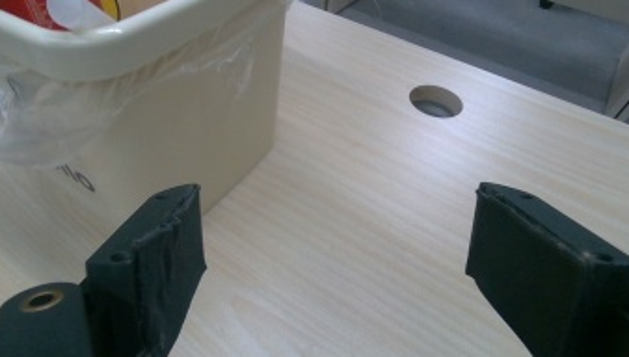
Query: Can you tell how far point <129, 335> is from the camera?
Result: It's 2.6 in away.
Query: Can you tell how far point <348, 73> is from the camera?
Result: It's 15.7 in away.
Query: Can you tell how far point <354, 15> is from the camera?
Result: It's 68.0 in away.
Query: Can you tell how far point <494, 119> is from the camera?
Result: It's 14.5 in away.
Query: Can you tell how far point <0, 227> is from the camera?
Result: It's 9.9 in away.
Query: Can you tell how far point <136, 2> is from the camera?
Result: It's 12.1 in away.
